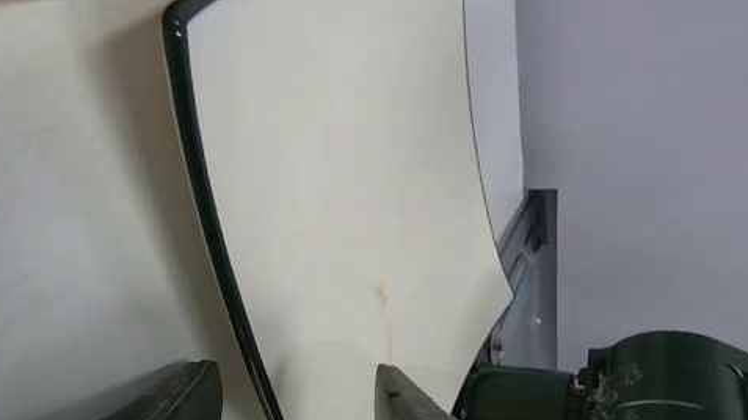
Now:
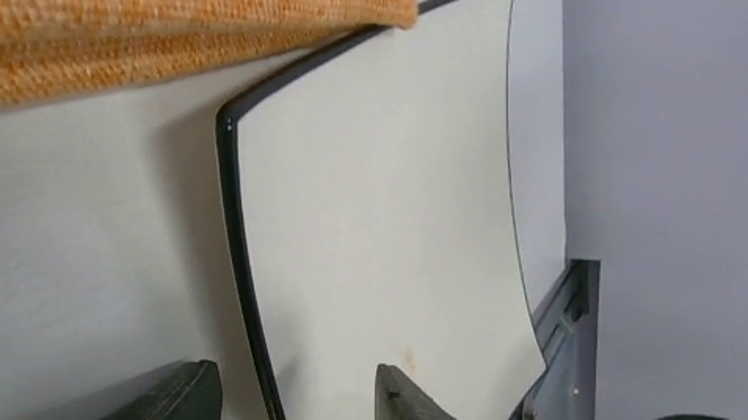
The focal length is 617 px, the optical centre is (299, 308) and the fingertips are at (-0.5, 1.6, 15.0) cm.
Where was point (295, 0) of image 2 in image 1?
out of view
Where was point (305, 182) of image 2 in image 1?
[266, 106]
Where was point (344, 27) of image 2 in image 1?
out of view
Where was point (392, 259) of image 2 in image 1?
[360, 191]
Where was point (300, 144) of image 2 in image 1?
[258, 63]
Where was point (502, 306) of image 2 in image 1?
[468, 236]
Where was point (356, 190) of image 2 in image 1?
[320, 116]
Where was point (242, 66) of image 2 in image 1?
out of view
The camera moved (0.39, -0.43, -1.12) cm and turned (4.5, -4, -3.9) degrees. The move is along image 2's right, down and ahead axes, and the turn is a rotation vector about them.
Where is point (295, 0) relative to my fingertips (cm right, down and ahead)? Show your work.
Match in image 1: out of view, so can't triangulate
Depth ≈ 14.1 cm
Right of the camera = (x - centre x) * depth / focal length = (295 - 299) * 14.1 / 617 = -0.1 cm
Down from the camera = (y - centre y) * depth / focal length = (0 - 308) * 14.1 / 617 = -7.0 cm
Offset = (right, down, depth) - fingertips = (-0.1, -7.0, 14.1) - (-0.5, 1.6, 15.0) = (0.4, -8.6, -0.9) cm
Between the fingers? no
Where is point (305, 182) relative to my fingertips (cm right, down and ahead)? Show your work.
Match in image 1: (266, 106)
Lens distortion: small
Without the rotation = (266, 106) rotated by (-4.5, 4, 3.9) degrees = (321, 158)
Parallax in y = 158 - 182 = -24 px
Pixels from centre = 158 - 308 = -150 px
Depth = (focal length * move down - pixels from centre * move ahead) / parallax = (617 * (-0.43) - (-150) * (-1.12)) / (-24) = (-265.31 - 168) / (-24) = -433.31 / (-24) = 18.1 cm
Right of the camera = (x - centre x) * depth / focal length = (305 - 299) * 18.1 / 617 = 0.2 cm
Down from the camera = (y - centre y) * depth / focal length = (182 - 308) * 18.1 / 617 = -3.7 cm
Offset = (right, down, depth) - fingertips = (0.2, -3.7, 18.1) - (-0.5, 1.6, 15.0) = (0.7, -5.3, 3.1) cm
Between the fingers? no
